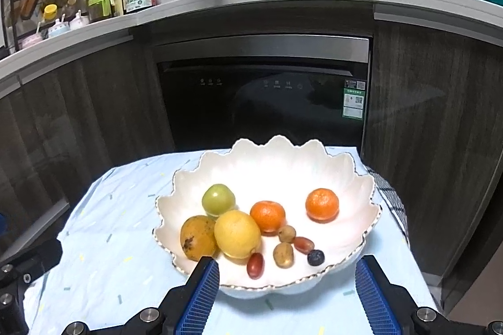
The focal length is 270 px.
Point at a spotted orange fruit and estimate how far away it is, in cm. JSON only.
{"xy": [323, 202], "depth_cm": 35.9}
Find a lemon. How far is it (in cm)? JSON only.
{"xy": [237, 234], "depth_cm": 30.2}
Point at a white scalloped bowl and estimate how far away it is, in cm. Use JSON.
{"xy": [281, 172], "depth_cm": 44.0}
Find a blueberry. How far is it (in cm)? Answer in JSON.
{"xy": [316, 256], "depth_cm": 31.2}
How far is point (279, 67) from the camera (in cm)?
55.5
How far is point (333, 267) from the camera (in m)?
0.253
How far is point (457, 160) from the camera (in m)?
0.507
